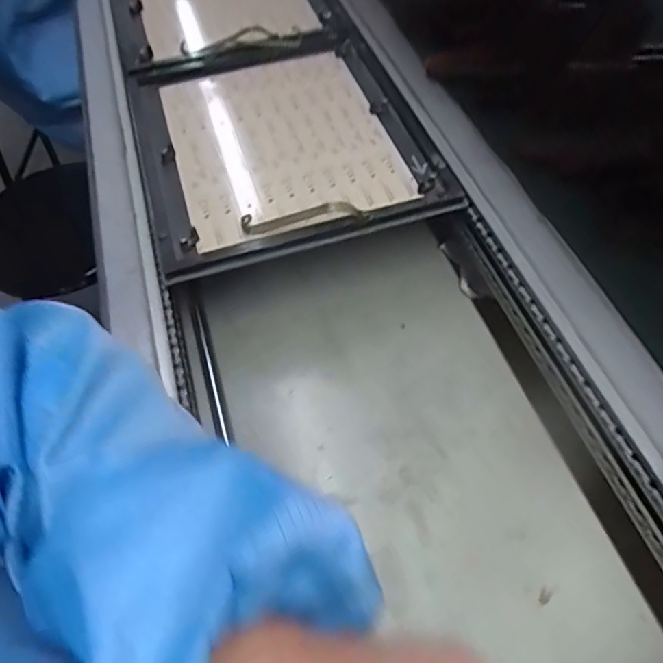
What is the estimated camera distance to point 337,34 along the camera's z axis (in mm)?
629

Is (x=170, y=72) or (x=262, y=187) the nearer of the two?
(x=262, y=187)

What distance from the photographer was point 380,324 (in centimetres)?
54.2

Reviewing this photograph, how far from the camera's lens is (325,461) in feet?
1.537

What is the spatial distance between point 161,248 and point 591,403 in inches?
14.20

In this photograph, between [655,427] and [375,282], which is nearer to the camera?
[655,427]

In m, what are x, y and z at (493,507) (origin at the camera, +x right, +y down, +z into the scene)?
(0.132, 0.144, 0.435)

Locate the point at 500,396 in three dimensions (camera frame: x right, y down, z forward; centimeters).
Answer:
(15.2, 5.8, 48.3)

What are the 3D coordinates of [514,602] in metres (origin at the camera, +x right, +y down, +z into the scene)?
(0.138, 0.204, 0.403)

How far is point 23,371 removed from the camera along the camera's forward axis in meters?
0.261

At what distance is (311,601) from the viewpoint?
0.648 ft

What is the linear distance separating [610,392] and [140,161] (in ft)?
1.548

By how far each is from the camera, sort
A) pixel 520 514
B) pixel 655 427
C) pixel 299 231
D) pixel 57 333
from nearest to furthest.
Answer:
pixel 57 333
pixel 655 427
pixel 520 514
pixel 299 231

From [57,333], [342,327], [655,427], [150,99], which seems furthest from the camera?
[150,99]

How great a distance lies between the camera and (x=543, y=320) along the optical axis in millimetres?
416

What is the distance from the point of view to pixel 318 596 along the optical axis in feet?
0.658

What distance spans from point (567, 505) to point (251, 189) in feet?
1.282

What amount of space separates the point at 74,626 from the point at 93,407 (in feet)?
0.311

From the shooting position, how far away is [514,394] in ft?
1.584

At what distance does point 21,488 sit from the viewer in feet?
0.793

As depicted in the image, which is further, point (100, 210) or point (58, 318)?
point (100, 210)

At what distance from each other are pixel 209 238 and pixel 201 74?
0.266 meters

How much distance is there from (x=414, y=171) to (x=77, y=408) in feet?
1.232
